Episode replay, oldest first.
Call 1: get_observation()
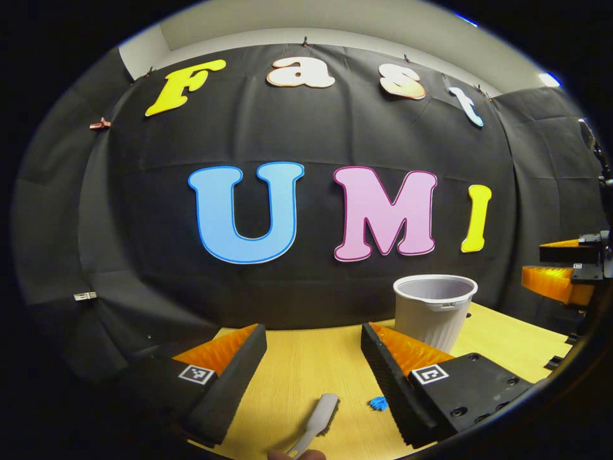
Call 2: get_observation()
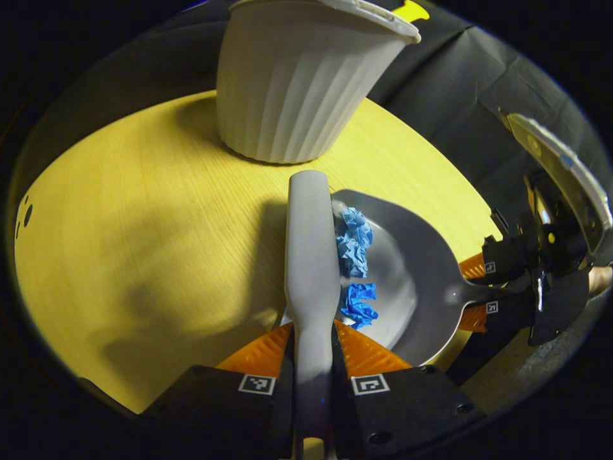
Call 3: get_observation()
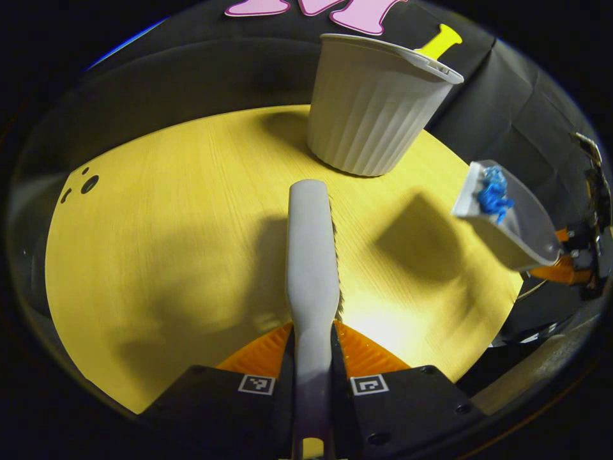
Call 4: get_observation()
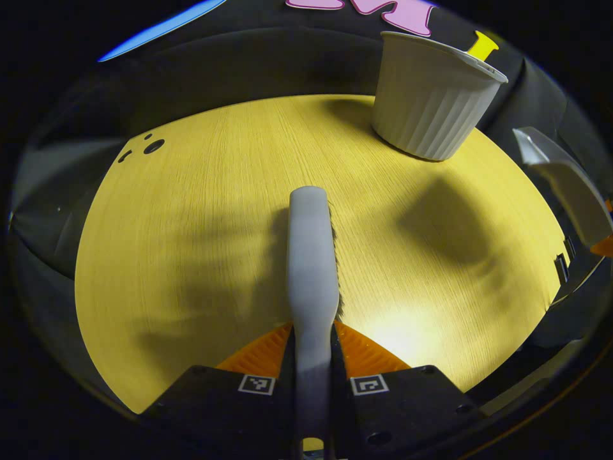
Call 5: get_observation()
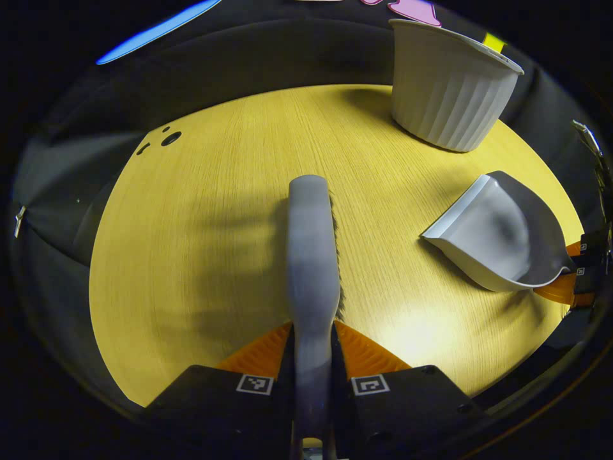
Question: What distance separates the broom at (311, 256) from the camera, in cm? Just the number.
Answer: 13.0

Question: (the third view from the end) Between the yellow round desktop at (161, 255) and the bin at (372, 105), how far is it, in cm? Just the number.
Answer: 29.2

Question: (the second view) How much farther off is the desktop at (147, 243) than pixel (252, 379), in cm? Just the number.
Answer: 9.9

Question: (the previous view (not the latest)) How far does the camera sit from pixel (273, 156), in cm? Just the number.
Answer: 25.1

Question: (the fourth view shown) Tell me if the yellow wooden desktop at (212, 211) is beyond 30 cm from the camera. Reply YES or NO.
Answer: NO

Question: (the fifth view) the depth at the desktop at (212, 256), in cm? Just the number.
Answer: 18.8

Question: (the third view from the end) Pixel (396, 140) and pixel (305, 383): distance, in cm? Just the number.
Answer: 28.4

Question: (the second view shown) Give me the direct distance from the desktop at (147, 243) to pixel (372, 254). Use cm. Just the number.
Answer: 23.7

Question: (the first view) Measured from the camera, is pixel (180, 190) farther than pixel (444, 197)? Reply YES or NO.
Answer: NO

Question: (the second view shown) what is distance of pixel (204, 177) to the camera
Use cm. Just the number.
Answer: 21.0

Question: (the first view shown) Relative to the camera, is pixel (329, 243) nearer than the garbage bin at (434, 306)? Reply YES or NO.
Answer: NO

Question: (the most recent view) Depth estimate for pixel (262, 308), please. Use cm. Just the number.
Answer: 16.1

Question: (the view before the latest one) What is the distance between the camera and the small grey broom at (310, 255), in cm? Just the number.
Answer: 13.2

